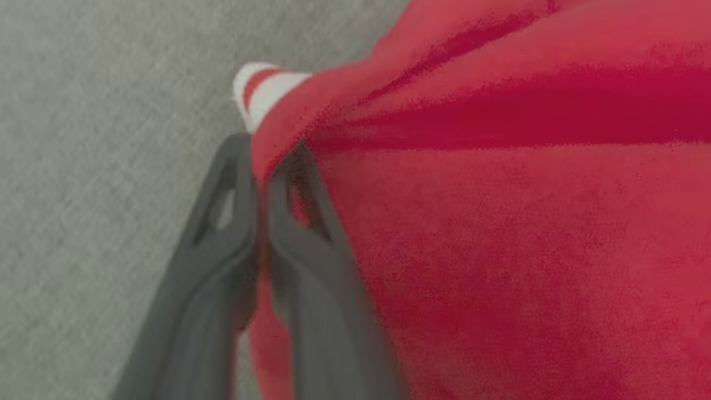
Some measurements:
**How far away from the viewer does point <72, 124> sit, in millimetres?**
Relative to the camera, point <72, 124> sits at a depth of 152 millimetres.

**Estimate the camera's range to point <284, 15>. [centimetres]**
The distance from the camera to point <284, 15> is 15 centimetres.

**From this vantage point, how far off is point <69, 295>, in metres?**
The depth of point <69, 295> is 0.14 metres.

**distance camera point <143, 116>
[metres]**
The distance between the lens and point <143, 116> is 0.15 metres.

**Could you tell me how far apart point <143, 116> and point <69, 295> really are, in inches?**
Point <69, 295> lies at a distance from point <143, 116> of about 2 inches.

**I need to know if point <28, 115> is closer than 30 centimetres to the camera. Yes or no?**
Yes.

